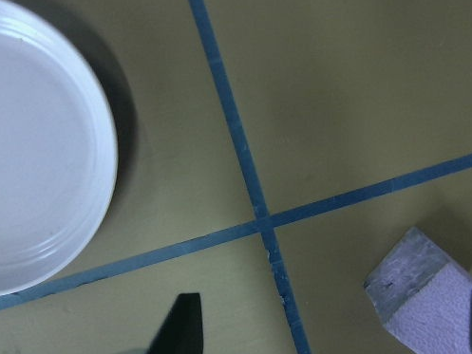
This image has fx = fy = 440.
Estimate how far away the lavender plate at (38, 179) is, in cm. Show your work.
Physical span ≈ 16.0 cm
Edge pixels: (54, 28), (54, 273)
Span in the image = 273 − 28 = 245 px
Distance from the camera = focal length × physical span ÷ span in the image = 440 × 16.0 ÷ 245 = 28.7 cm
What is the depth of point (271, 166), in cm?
31.7
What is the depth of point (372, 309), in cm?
33.3
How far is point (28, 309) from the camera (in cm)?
32.1
